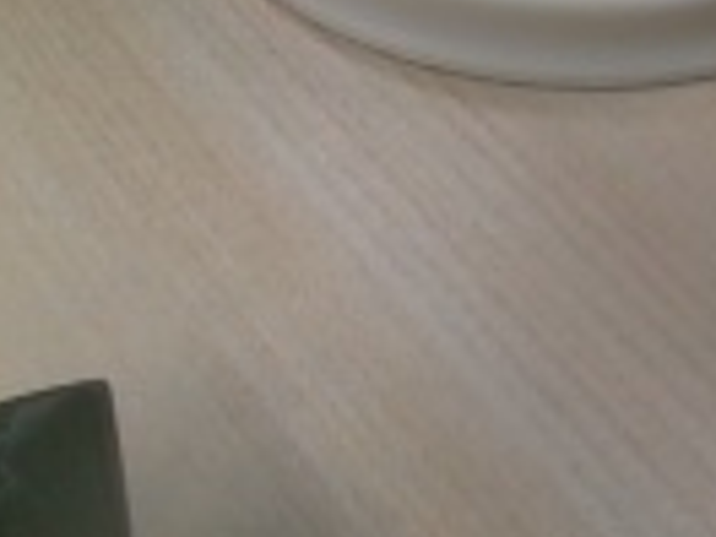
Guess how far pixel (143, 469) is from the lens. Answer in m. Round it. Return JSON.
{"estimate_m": 0.11}
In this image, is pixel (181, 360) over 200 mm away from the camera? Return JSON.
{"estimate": false}
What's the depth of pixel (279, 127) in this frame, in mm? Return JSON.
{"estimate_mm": 128}
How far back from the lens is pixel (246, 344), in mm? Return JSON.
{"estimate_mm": 115}
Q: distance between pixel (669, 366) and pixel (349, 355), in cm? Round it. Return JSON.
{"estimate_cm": 3}
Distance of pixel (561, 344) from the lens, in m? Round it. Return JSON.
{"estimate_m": 0.11}
